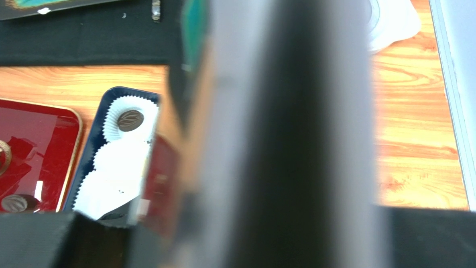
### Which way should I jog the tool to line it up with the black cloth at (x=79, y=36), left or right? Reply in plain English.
The lateral correction needed for the black cloth at (x=79, y=36) is to the left.

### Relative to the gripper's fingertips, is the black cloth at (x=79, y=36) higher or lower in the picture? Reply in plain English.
In the picture, the black cloth at (x=79, y=36) appears higher than the gripper's fingertips.

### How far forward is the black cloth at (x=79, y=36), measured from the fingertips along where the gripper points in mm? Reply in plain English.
Along the tool axis, the black cloth at (x=79, y=36) sits beyond the tool tip by 276 mm.

